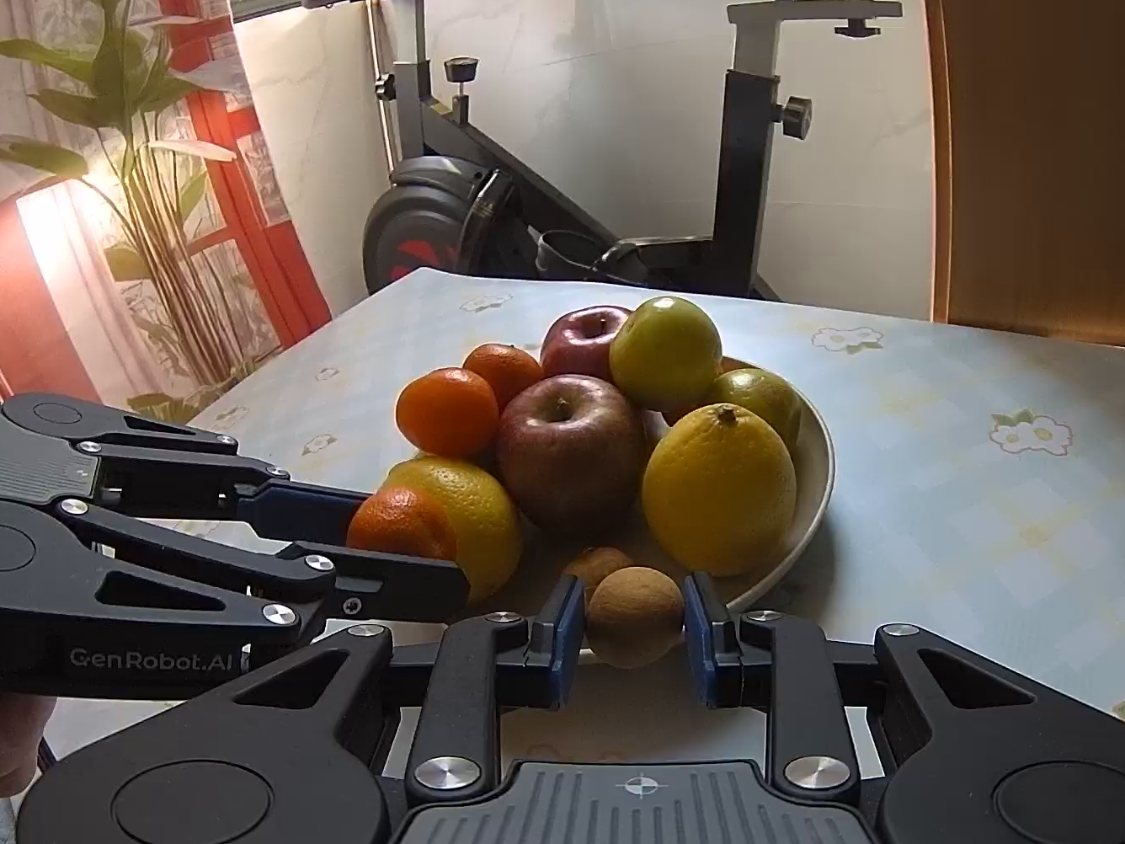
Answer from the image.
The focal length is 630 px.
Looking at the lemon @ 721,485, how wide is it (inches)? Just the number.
2
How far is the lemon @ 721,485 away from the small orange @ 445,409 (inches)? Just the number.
4
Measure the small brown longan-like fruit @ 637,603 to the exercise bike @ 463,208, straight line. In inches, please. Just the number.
38
